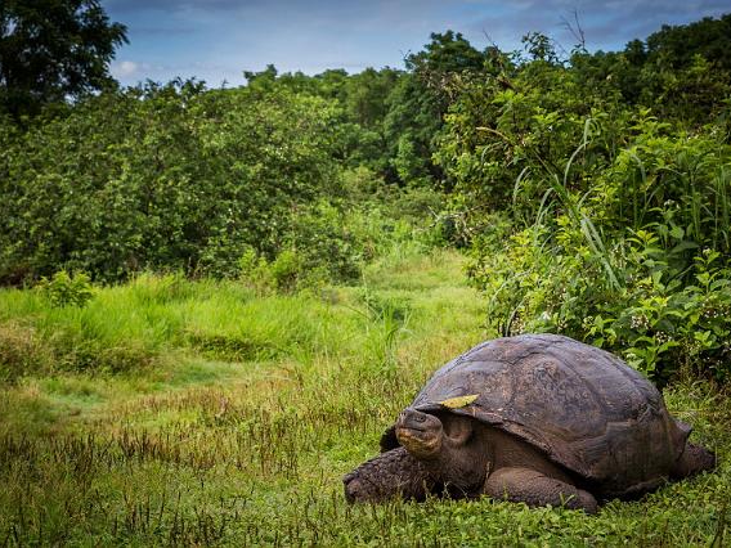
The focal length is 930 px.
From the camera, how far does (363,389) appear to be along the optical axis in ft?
27.5

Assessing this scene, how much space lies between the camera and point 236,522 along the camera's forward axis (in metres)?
4.67

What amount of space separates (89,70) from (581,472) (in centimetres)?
3196

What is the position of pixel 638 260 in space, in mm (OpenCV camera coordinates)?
(2224, -110, 7541)

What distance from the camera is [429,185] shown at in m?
32.4

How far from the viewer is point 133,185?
1696cm

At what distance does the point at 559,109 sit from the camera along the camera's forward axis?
9.79 metres

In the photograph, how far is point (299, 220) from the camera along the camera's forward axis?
1822cm

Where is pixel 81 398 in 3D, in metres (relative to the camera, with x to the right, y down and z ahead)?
(-2.95, 1.29, 9.73)

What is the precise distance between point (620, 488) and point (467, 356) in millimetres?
1134

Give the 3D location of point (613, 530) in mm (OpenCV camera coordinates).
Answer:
(1127, 1168, 4222)

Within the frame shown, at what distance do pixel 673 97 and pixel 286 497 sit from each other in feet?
27.8

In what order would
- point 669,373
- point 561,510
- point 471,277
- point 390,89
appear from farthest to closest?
1. point 390,89
2. point 471,277
3. point 669,373
4. point 561,510

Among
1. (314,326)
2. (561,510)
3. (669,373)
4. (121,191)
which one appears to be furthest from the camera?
(121,191)

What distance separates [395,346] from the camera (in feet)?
31.8

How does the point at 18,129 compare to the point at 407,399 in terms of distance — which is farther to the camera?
the point at 18,129

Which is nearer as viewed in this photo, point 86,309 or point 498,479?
point 498,479

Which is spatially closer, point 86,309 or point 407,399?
point 407,399

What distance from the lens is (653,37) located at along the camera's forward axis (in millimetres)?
26767

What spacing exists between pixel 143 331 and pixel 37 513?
22.6 feet

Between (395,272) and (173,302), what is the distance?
25.7ft

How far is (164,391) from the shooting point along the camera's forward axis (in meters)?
10.1

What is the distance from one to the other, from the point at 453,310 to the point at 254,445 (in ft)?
24.8
